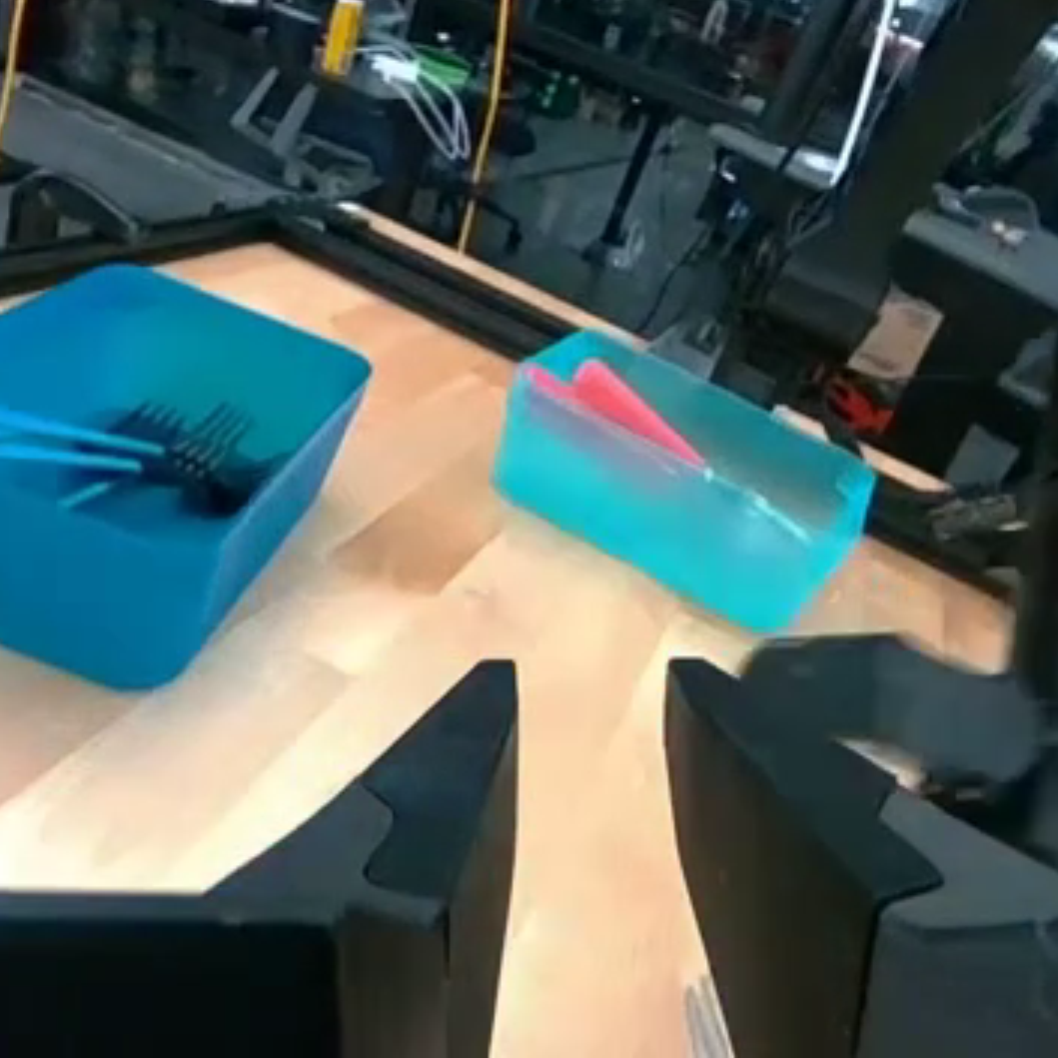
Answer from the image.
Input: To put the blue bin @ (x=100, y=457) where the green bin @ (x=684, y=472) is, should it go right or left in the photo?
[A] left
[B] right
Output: B
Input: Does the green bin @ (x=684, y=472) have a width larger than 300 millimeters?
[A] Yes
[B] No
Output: B
